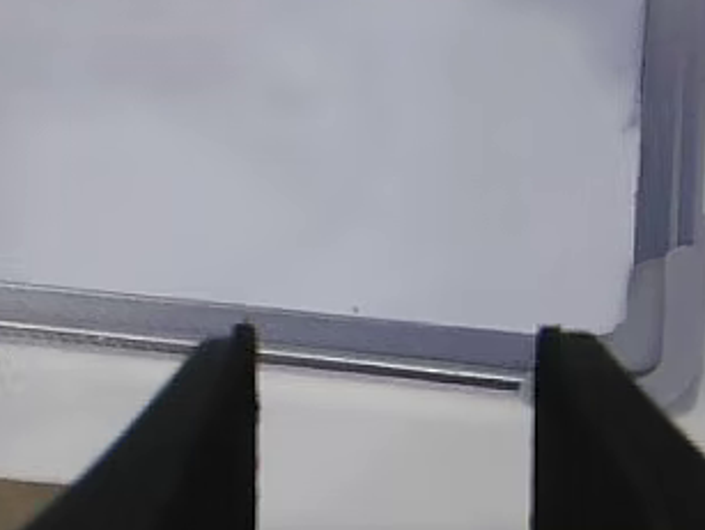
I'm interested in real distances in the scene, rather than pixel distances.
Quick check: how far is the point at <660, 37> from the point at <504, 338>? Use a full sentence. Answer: Measured in 3D, the distance from the point at <660, 37> to the point at <504, 338> is 10.5 cm.
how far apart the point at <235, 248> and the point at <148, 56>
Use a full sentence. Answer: The estimated distance from the point at <148, 56> to the point at <235, 248> is 7.4 cm.
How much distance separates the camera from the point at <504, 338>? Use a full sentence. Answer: Looking through the camera, the point at <504, 338> is about 33.4 cm away.
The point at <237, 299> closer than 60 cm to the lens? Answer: Yes
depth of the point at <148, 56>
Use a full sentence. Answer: From where the picture was taken, the point at <148, 56> is about 37.6 cm away.
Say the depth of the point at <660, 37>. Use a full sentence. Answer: The depth of the point at <660, 37> is 34.2 cm.
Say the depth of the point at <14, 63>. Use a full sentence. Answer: The depth of the point at <14, 63> is 38.4 cm.
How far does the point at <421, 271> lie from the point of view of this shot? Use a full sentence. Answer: The camera is separated from the point at <421, 271> by 34.5 cm.
